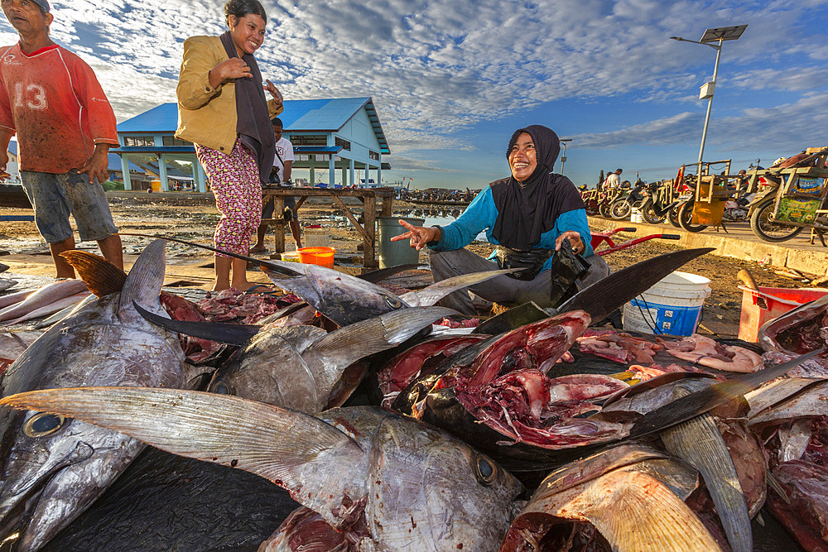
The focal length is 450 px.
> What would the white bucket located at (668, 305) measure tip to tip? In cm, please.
34.0 centimetres
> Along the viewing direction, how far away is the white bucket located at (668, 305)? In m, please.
1.604 metres
